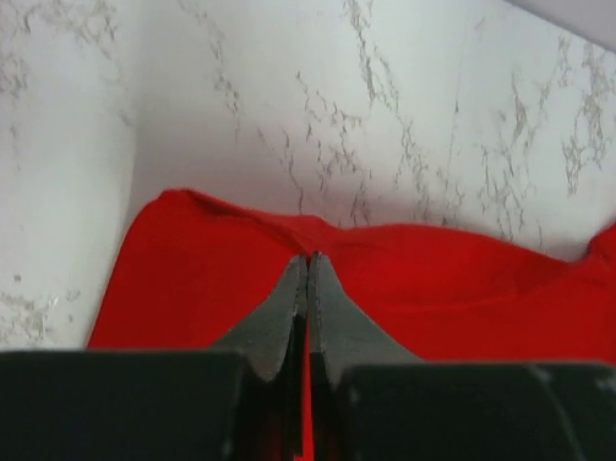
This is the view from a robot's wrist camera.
<question>Is the spot at (x=326, y=229) less than 30 inches from the camera?</question>
<answer>yes</answer>
<question>i need the depth for the spot at (x=252, y=169)
(Unit: inches) Just the number.</question>
<answer>10.9</answer>
<question>Distance between the spot at (x=360, y=100) and the spot at (x=252, y=169) please
(Unit: inches) Just the number.</question>
<answer>3.4</answer>
<question>Please tell me whether the spot at (x=33, y=71) or the spot at (x=361, y=202) is farther from the camera.</question>
<answer>spot at (x=361, y=202)</answer>
<question>Estimate depth: the spot at (x=595, y=129). (Unit: inches) Just the number.</question>
<answer>16.9</answer>
